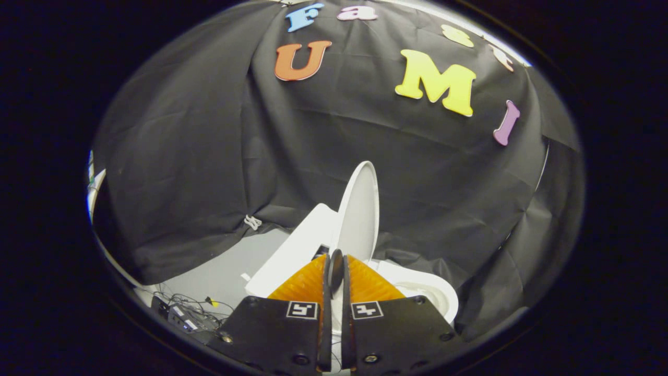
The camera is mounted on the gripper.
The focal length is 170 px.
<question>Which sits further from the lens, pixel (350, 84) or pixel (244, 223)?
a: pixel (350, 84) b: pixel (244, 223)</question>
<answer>b: pixel (244, 223)</answer>
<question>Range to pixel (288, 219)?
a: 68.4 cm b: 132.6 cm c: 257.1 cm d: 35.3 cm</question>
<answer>b: 132.6 cm</answer>
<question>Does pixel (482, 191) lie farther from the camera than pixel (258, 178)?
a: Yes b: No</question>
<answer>b: No</answer>
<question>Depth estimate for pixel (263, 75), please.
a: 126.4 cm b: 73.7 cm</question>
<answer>b: 73.7 cm</answer>
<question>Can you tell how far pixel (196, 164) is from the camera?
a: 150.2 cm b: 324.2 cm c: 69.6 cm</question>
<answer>c: 69.6 cm</answer>
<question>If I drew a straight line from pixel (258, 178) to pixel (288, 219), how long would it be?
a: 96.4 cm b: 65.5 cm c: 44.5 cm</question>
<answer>c: 44.5 cm</answer>
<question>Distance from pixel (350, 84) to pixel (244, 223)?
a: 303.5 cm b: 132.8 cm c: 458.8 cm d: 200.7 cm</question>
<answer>b: 132.8 cm</answer>
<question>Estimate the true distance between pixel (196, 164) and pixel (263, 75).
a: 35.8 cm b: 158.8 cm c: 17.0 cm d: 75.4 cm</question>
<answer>d: 75.4 cm</answer>
